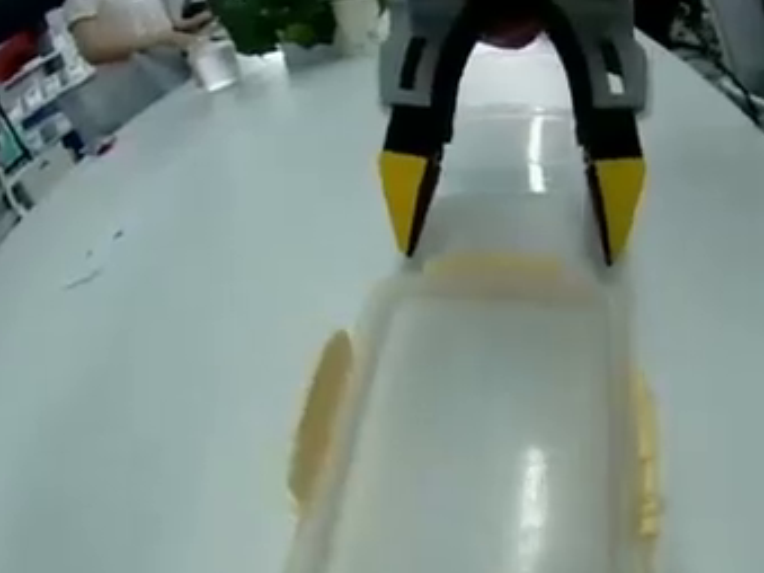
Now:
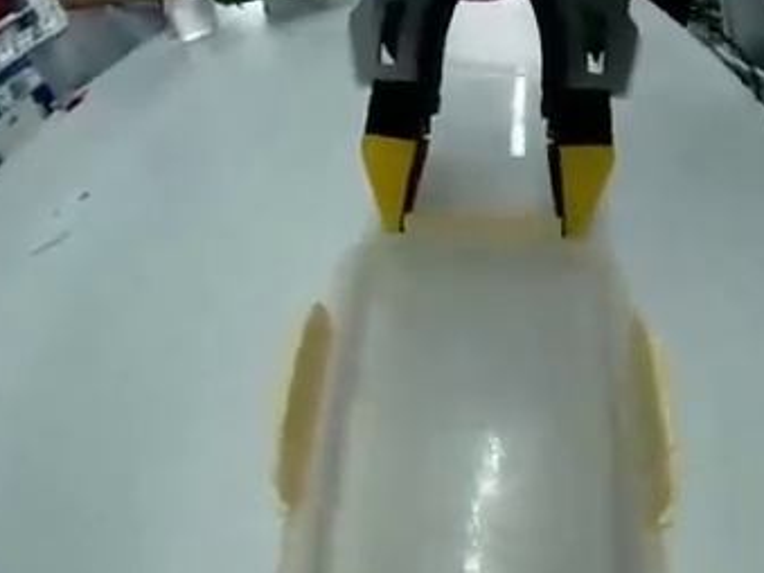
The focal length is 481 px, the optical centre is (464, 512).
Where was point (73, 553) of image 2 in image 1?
[95, 564]
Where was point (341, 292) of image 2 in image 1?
[366, 320]
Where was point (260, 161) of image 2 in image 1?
[288, 200]
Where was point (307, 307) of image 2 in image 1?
[333, 335]
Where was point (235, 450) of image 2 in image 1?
[260, 467]
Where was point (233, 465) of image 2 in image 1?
[257, 482]
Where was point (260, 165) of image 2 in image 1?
[288, 204]
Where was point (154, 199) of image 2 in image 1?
[186, 235]
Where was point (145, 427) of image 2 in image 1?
[173, 445]
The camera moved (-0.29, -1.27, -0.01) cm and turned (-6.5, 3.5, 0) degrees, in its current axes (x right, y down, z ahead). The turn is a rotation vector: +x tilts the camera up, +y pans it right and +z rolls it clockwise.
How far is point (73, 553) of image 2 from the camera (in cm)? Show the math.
Same point in image 1: (95, 564)
Lens distortion: too large to triangulate
Estimated depth ~ 15.2 cm
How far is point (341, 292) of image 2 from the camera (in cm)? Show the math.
Same point in image 1: (366, 320)
Lens distortion: too large to triangulate
Estimated depth ~ 17.7 cm
